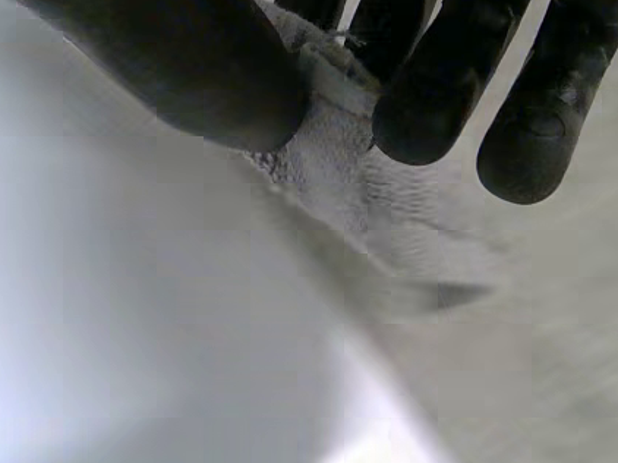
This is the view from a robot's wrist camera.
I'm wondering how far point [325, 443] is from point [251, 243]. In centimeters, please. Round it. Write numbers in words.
Twenty-four centimetres

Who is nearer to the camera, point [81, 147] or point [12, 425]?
Point [12, 425]

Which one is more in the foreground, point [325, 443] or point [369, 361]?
Point [325, 443]

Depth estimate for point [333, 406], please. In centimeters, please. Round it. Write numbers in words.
Sixty centimetres

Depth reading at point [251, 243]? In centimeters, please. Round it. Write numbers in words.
Sixty-nine centimetres

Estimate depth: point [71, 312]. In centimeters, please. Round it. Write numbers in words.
Fifty centimetres

